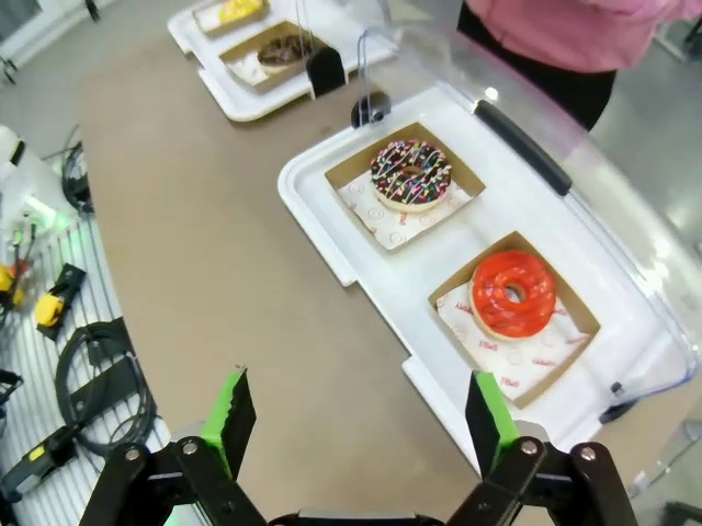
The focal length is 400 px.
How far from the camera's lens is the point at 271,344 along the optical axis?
41.6cm

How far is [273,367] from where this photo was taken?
0.41m

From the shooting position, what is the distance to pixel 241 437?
12.1cm

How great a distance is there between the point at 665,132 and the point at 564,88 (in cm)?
168.1

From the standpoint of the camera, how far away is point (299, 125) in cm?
53.5

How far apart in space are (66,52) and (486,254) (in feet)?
12.04

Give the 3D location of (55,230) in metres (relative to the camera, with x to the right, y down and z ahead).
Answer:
(-0.638, -0.087, 0.687)

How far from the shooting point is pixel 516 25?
1.843 ft

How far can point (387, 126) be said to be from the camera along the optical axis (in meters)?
0.49

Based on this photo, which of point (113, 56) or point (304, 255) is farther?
point (113, 56)

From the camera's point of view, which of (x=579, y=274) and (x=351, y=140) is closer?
(x=579, y=274)

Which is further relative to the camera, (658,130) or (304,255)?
(658,130)

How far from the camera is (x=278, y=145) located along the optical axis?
1.718ft

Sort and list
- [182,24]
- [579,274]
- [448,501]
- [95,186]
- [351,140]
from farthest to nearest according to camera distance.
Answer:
[182,24] > [95,186] > [351,140] > [579,274] > [448,501]

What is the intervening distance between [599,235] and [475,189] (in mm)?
221

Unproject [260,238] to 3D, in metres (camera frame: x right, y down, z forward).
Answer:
(-0.109, -0.039, 0.468)

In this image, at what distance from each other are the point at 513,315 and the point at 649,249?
16.0 centimetres

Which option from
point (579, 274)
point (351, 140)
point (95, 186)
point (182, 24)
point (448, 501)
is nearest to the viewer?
point (448, 501)

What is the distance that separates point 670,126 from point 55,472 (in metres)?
2.84

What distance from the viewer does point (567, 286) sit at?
37.9cm

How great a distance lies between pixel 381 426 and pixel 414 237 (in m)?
0.20

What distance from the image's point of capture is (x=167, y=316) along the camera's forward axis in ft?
1.45

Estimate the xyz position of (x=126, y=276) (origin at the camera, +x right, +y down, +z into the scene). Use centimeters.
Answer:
(-29.7, 0.8, 46.9)
